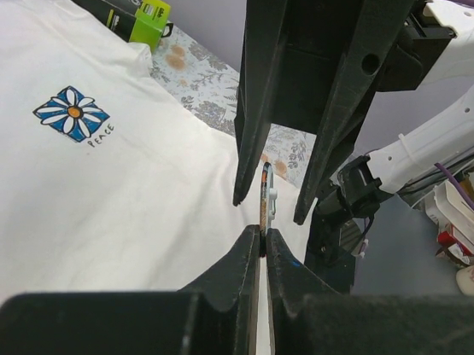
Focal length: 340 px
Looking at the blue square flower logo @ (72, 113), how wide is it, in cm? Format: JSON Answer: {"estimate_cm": 7}
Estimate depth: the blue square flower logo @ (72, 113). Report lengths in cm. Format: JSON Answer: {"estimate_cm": 45}
